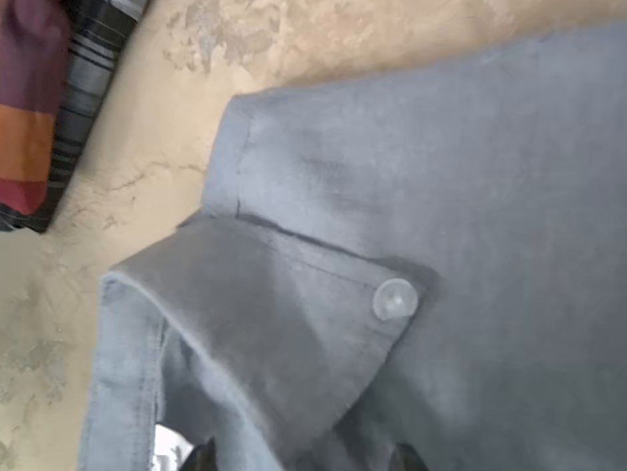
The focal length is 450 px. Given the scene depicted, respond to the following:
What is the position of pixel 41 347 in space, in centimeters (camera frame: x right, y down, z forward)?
(-17.2, 6.6, 28.4)

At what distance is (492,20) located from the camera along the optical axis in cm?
17.3

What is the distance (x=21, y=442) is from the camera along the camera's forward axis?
285mm

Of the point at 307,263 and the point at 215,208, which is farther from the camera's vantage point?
the point at 215,208

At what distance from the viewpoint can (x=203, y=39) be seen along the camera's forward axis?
24.4cm

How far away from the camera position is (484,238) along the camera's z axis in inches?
4.73

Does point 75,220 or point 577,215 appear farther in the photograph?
point 75,220

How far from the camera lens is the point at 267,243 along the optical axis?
0.161m

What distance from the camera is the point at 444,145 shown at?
0.426ft

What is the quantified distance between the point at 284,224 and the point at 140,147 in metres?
0.142

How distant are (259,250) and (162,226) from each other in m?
0.107

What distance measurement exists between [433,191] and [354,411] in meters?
0.062

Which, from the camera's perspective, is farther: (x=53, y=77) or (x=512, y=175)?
(x=53, y=77)

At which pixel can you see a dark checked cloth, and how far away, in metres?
(113,17), 0.250 metres

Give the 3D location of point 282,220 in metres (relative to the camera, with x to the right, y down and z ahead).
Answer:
(-0.011, -0.005, 0.159)

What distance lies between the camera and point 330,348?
12.8 cm

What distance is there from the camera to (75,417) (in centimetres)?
26.3
